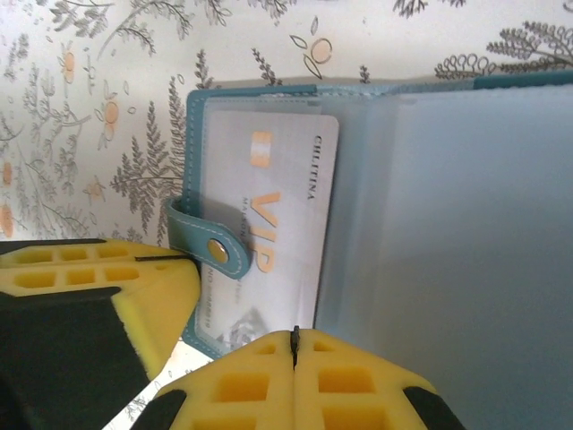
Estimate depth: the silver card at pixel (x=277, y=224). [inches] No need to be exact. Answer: 4 inches.
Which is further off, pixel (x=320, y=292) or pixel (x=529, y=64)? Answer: Pixel (x=320, y=292).
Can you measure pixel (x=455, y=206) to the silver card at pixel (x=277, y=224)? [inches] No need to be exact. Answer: 2 inches.
